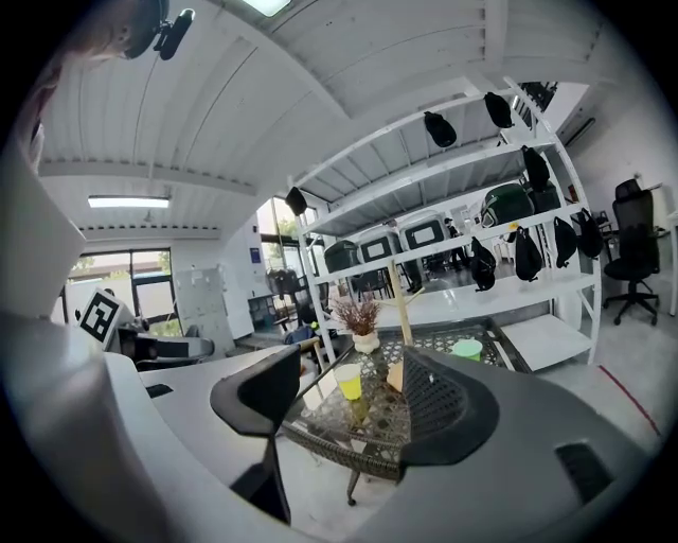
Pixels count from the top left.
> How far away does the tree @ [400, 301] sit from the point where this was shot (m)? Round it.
0.40 metres.
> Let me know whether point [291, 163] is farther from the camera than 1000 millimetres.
Yes.
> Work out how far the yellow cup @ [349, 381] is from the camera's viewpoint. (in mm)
354 millimetres.
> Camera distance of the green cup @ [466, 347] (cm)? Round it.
32 centimetres.
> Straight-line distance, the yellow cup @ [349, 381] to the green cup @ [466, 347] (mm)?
306 millimetres.
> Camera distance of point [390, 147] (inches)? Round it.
41 inches.
